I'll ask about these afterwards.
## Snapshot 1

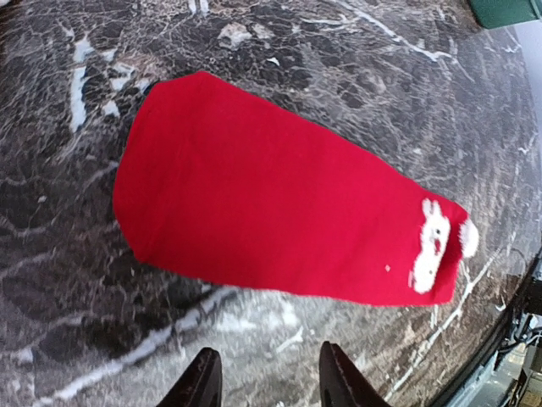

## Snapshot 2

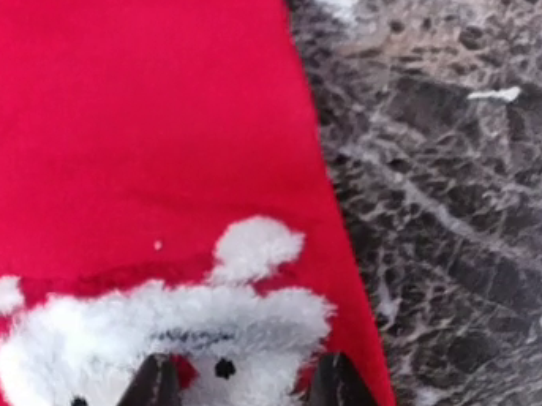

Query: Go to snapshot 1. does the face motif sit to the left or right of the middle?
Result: Right.
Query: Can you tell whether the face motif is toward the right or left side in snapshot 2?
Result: Left.
